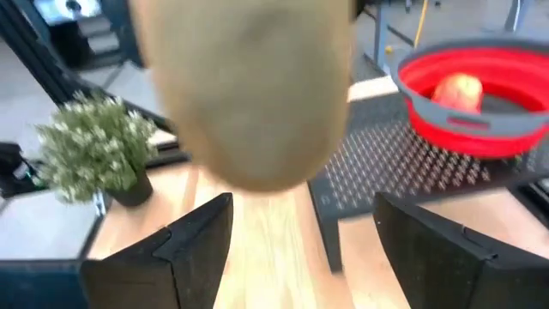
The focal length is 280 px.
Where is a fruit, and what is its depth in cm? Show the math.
Position in the image: (458, 91)
Opposite edges: (438, 86), (481, 96)
Span in pixels = sqrt((481 - 438)^2 + (96 - 86)^2) = 44 px
Real span: about 5.2 cm
Depth = focal length * real span / span in pixels = 280 * 5.2 / 44 = 33.1 cm
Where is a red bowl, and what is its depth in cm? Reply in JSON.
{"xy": [506, 61], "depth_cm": 36.0}
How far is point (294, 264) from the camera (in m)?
0.405
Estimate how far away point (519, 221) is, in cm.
39.4
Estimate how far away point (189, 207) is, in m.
0.526
